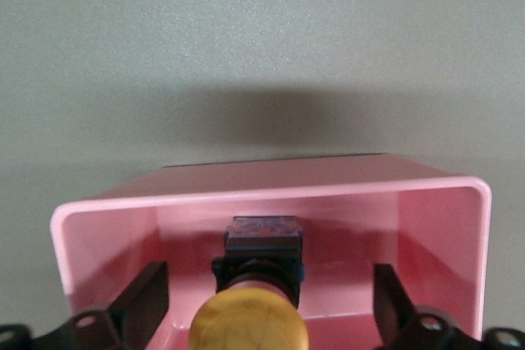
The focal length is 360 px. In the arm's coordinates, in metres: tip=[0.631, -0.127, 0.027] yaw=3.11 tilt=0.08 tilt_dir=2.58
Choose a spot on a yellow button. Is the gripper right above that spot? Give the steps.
Yellow button: pixel (250, 331)
Going straight down, the gripper lands at: (273, 244)
Error right in the picture ≈ -0.007 m
Error up in the picture ≈ 0.011 m (measured parallel to the ground, though from here the point appears below the landing spot)
Picture right, in the arm's axes = (cos(yaw), sin(yaw)) = (cos(3.11), sin(3.11)) = (-1.000, 0.032)
Picture up, in the arm's axes = (-sin(yaw), cos(yaw)) = (-0.032, -1.000)
Move = error right × picture right + error up × picture up = -0.007 × (-1.000, 0.032) + 0.011 × (-0.032, -1.000) = (0.007, -0.011) m
New position = tip + move = (0.631, -0.127) + (0.007, -0.011) = (0.638, -0.138) m
Distance to move = √(0.007² + (-0.011)²) = 0.013 m
Lined up (within 0.02 m)? 0.013 < 0.02, so yes
